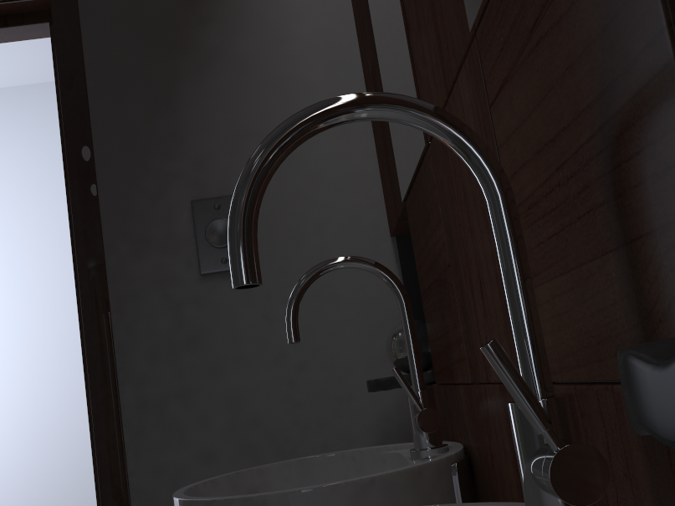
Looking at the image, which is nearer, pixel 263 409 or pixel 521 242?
pixel 521 242

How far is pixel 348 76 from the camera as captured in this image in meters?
1.66

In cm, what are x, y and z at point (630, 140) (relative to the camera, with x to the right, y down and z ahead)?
(16, -6, 39)

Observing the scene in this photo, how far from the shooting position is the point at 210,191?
1.62 meters

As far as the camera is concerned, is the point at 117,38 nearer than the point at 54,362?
Yes

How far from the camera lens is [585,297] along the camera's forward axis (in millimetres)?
488

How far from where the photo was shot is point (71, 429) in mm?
3063

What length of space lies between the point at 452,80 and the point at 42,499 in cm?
284

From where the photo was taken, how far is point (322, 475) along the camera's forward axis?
1.25 m

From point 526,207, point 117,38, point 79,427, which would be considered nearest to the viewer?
point 526,207

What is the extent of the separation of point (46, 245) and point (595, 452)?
312cm

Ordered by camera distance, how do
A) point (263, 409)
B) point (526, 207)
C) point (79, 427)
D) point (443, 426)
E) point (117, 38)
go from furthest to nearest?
point (79, 427) > point (117, 38) > point (263, 409) > point (443, 426) > point (526, 207)

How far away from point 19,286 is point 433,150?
2.66 m

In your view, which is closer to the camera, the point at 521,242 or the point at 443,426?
the point at 521,242

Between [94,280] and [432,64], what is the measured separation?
973mm

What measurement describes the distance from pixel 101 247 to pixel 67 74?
0.39 m

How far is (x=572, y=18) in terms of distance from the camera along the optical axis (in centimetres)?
44

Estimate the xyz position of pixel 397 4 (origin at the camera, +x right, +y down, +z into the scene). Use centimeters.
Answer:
(8, -35, 104)

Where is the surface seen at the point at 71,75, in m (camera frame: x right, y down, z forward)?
(-0.58, -0.39, 1.66)

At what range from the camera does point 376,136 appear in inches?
62.3

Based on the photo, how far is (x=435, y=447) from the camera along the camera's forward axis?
1050 mm

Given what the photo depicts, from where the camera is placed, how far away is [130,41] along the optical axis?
5.49 feet

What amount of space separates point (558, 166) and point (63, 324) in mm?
2956
